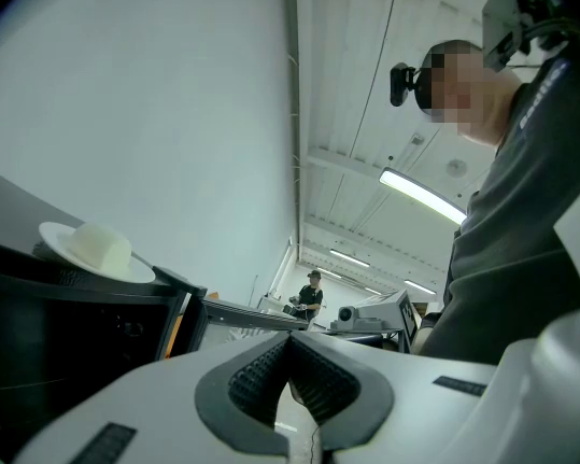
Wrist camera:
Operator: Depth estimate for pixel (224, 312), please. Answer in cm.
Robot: 25.6 cm.
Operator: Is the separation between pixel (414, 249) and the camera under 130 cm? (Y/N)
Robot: N.
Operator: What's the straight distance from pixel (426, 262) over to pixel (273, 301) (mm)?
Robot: 3679 mm.
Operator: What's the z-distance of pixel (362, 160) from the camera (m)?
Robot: 1.991 m.
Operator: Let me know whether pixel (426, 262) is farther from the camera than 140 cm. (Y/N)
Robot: Y.
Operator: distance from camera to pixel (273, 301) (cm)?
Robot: 317.5 cm.
